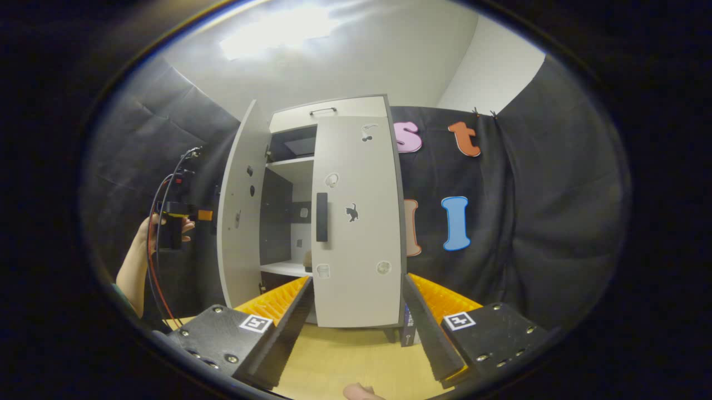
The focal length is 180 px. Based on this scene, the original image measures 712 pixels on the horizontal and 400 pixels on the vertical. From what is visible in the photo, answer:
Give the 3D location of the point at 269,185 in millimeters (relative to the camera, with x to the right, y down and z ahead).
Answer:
(-357, -85, 666)

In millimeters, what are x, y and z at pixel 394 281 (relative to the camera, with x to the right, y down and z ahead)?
(107, 249, 452)

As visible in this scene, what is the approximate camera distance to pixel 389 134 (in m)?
0.570

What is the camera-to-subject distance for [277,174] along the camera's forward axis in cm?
73.2

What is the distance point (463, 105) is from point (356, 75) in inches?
49.62

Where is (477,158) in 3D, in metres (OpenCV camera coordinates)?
(0.722, -0.314, 0.858)

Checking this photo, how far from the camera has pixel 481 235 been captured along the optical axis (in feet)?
2.594

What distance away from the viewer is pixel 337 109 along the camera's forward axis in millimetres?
639

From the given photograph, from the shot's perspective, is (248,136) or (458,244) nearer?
(248,136)

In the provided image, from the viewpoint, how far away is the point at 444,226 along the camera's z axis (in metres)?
0.835

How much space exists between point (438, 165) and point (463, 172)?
15.8 cm

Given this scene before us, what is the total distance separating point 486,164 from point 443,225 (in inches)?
20.21

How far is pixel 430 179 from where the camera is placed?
2.891ft

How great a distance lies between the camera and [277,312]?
3.34 inches

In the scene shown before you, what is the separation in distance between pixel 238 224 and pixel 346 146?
0.433 meters

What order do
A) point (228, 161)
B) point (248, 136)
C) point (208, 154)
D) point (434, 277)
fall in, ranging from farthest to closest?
point (434, 277) > point (208, 154) > point (248, 136) > point (228, 161)

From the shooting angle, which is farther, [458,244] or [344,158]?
[458,244]

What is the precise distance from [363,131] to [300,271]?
1.882ft

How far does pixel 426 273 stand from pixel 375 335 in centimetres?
45.2

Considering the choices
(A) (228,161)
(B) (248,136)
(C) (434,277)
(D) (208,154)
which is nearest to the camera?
(A) (228,161)

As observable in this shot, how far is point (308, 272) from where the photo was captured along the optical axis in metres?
0.540

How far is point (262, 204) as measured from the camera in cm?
61.5

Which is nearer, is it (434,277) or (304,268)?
(304,268)
